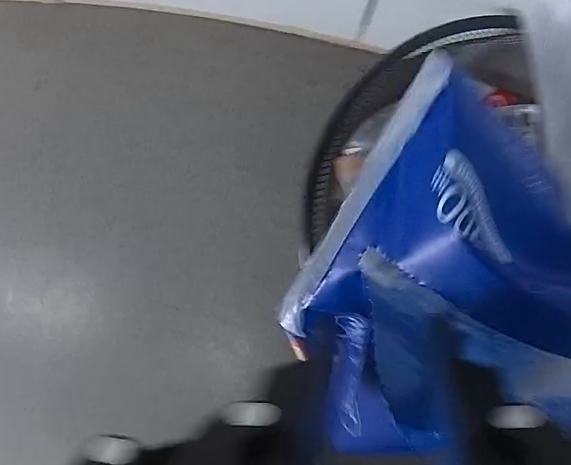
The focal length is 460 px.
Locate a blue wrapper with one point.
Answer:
[449, 249]

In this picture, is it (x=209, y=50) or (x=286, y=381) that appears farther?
(x=209, y=50)

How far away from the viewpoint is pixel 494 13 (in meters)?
0.26

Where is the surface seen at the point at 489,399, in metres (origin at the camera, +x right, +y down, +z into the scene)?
(0.041, 0.035, 0.083)

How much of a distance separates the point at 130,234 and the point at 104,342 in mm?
150

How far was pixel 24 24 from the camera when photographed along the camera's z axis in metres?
0.50

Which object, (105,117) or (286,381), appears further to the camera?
(105,117)

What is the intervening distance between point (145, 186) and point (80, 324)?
8.06 inches

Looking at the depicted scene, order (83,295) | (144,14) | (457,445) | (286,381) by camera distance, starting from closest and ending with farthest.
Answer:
(457,445)
(286,381)
(144,14)
(83,295)

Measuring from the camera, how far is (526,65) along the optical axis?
1.010 ft

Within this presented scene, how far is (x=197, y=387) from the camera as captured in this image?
0.56 m

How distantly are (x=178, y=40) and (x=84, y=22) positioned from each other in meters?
0.14

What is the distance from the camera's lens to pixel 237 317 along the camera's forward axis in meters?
0.54

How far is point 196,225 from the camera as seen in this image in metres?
0.52

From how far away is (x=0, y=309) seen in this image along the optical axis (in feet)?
1.83

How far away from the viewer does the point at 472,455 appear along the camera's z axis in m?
0.07

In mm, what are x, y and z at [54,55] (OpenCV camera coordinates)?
(-304, -215, 501)

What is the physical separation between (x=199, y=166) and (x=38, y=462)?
54.4 cm
